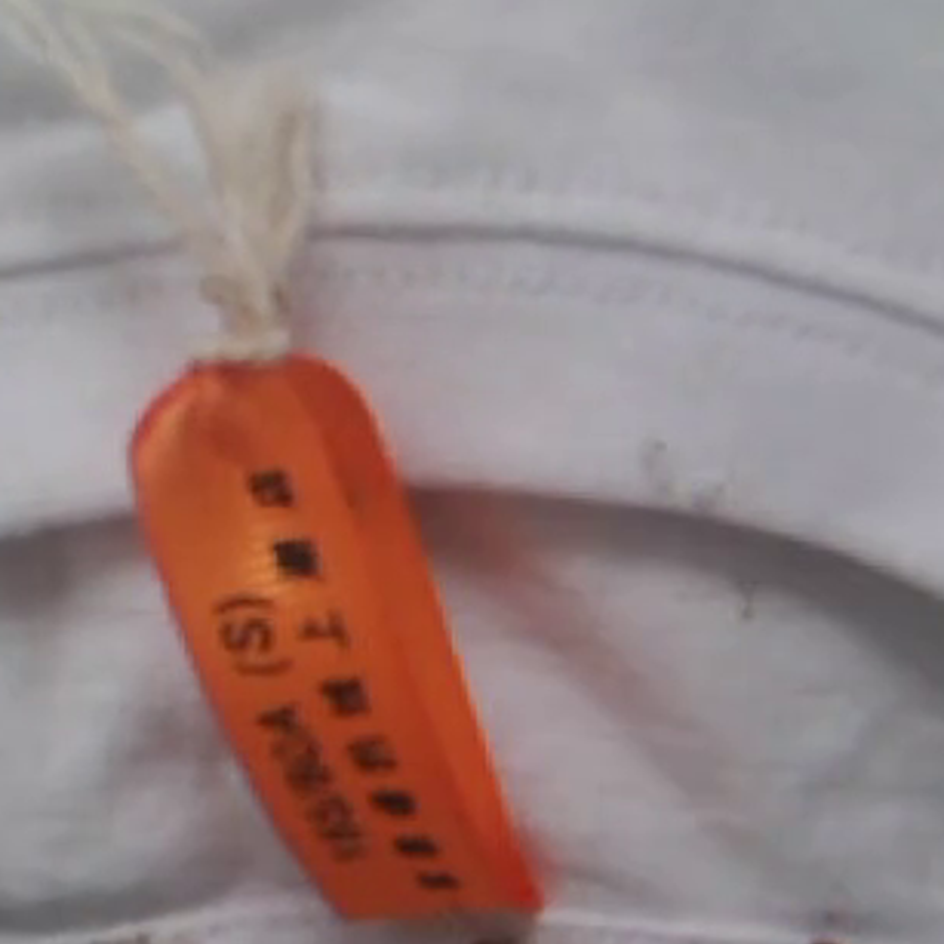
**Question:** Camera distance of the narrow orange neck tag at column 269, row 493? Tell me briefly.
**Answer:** The narrow orange neck tag at column 269, row 493 appears at a camera distance of 8.9cm.

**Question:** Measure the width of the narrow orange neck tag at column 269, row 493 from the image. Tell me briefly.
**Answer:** The narrow orange neck tag at column 269, row 493 is approximately 1.6cm in width.

